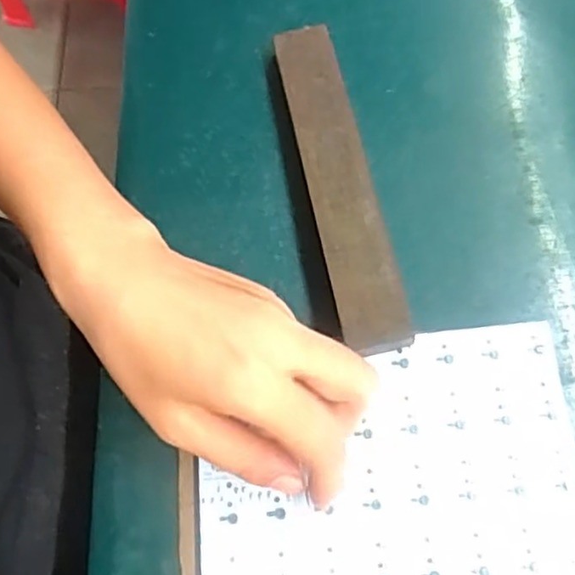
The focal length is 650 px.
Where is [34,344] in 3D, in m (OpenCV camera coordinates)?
(-0.173, 0.038, 0.455)

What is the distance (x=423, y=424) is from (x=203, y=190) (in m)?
0.168

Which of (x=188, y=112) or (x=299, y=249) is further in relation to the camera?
(x=188, y=112)

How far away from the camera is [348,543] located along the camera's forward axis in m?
0.288

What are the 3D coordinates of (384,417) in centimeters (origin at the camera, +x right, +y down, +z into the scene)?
(4.5, 6.0, 30.2)

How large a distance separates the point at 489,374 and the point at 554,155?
131 mm

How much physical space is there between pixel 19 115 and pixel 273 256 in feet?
0.465

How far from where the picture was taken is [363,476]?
0.969 feet

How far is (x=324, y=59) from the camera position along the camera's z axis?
13.68 inches

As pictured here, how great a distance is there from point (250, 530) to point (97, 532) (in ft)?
0.244

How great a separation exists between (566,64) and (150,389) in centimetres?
29.3

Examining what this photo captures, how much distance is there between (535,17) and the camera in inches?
14.65

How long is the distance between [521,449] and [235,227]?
179mm

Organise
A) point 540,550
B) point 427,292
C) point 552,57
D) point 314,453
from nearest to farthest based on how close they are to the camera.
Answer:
point 314,453
point 540,550
point 427,292
point 552,57

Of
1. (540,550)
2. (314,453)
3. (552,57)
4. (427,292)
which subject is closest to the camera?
(314,453)

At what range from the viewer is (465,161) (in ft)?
1.140

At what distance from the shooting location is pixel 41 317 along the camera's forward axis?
480 millimetres

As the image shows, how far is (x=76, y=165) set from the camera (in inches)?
11.96

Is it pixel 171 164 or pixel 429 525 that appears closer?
pixel 429 525

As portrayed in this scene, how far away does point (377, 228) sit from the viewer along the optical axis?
31.2 centimetres

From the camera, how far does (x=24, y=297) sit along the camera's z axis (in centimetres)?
47.6

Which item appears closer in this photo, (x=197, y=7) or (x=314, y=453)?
(x=314, y=453)

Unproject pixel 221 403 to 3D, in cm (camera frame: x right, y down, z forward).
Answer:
(-2.4, 4.2, 24.1)
